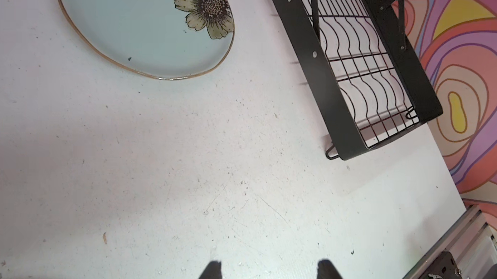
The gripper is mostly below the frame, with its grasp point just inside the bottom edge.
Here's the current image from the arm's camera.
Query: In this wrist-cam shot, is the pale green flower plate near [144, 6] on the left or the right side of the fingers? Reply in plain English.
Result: I'm going with left.
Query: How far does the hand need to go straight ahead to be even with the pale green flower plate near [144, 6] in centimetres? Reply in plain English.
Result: 28.8 cm.
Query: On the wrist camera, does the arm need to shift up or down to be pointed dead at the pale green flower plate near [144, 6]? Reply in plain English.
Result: Camera frame says up.
